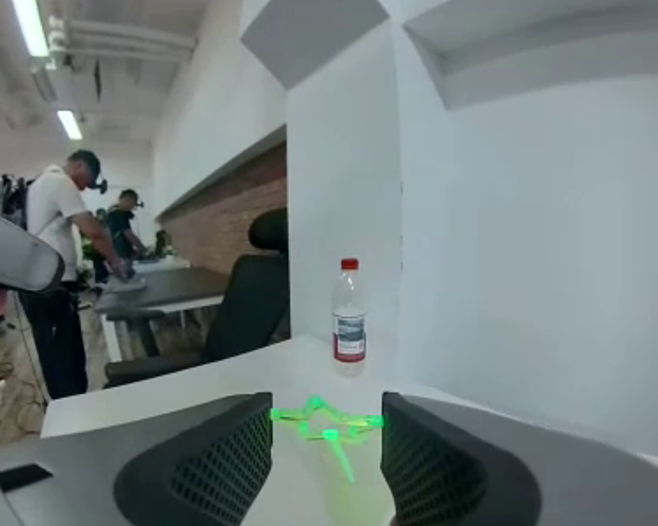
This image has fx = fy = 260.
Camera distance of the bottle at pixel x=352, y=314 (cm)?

45.3 centimeters.

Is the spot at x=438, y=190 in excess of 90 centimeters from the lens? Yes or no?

No.

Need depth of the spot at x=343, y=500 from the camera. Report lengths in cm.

21.9 centimeters.

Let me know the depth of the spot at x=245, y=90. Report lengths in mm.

1095 millimeters.

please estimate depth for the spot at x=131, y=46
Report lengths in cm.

167.6 centimeters.

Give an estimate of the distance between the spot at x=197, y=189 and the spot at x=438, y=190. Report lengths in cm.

208.9 centimeters.

